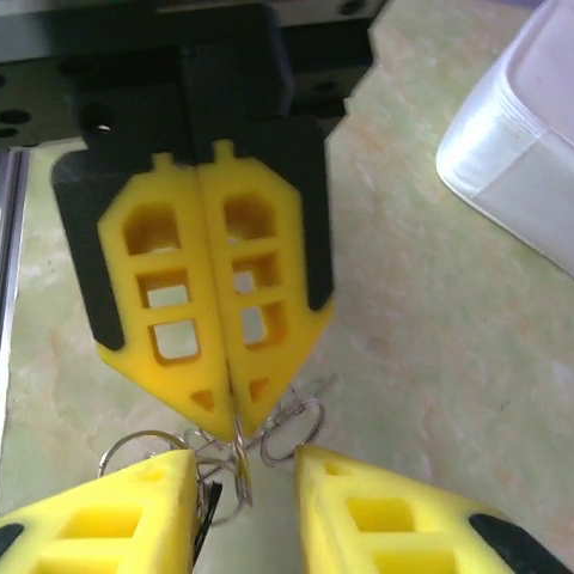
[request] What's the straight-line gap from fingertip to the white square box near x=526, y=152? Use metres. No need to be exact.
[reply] 0.37m
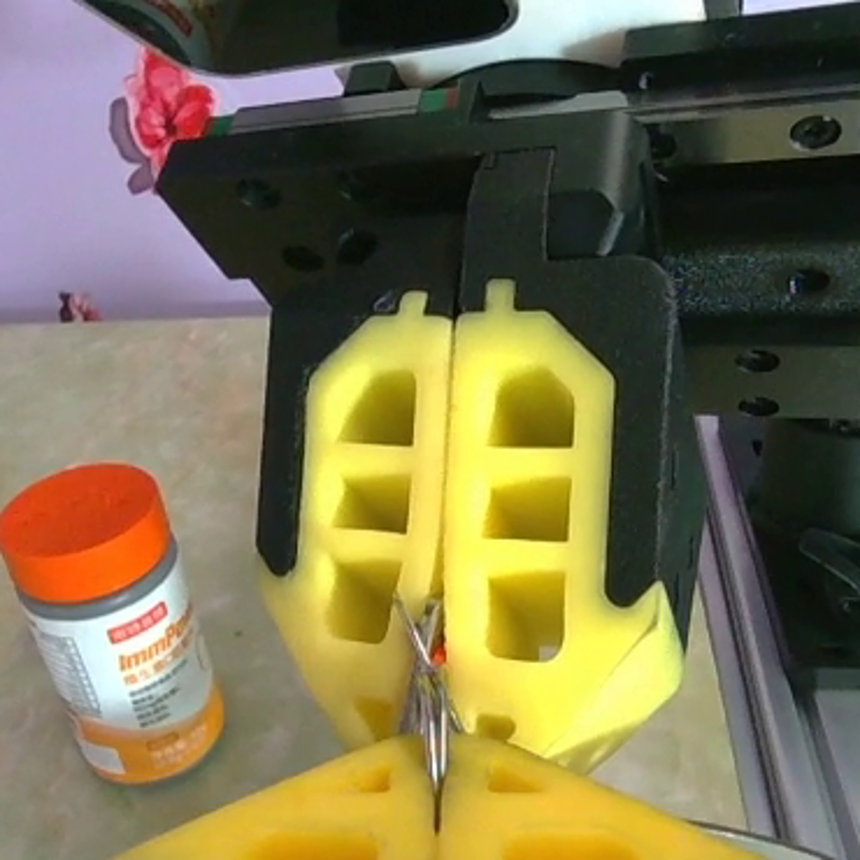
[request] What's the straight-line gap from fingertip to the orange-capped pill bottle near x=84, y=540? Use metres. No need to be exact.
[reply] 0.21m
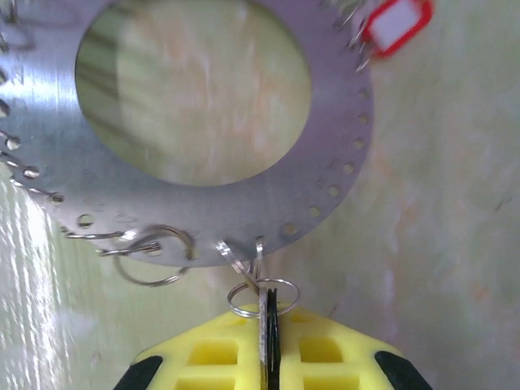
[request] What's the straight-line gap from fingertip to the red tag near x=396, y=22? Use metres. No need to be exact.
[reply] 0.15m
